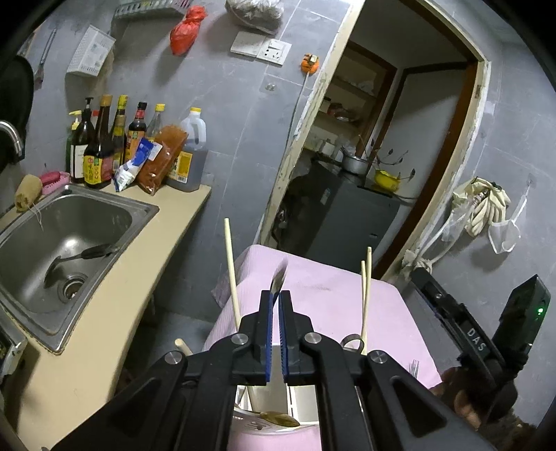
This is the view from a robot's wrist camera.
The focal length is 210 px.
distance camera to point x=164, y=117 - 538mm
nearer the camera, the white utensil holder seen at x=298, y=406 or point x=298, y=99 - the white utensil holder seen at x=298, y=406
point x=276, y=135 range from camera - 610mm
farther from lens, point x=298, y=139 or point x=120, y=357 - point x=298, y=139
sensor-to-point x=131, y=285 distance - 276mm
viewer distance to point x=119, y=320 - 222mm
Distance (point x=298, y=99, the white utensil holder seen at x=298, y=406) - 733mm
